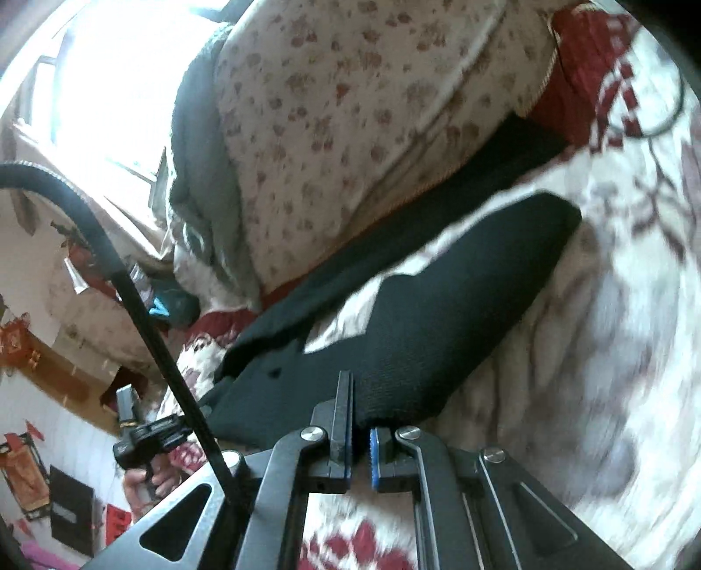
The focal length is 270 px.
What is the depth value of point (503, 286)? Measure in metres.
0.129 m.
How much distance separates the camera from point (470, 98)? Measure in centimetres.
24.6 cm.
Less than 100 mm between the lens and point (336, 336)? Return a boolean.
False
